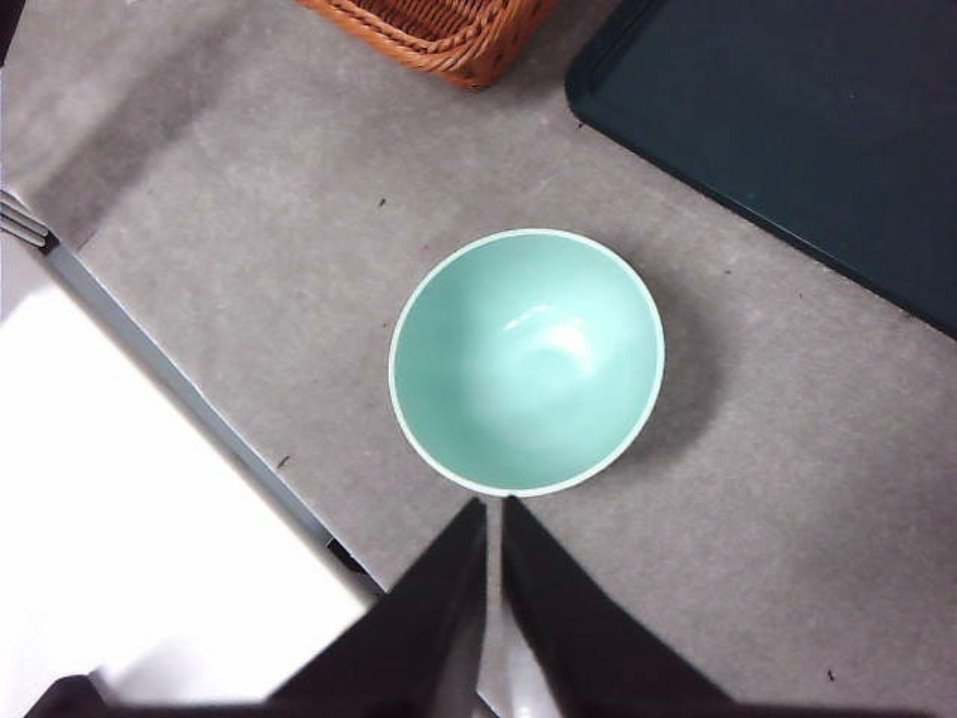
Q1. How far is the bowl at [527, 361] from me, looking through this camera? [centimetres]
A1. 34.4

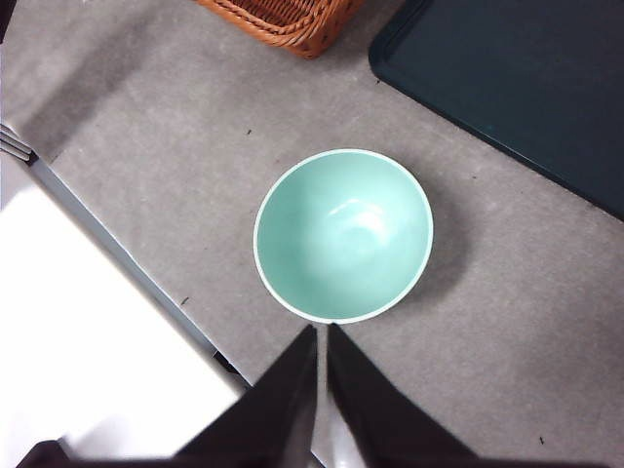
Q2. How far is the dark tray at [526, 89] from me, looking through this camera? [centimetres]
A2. 33.8

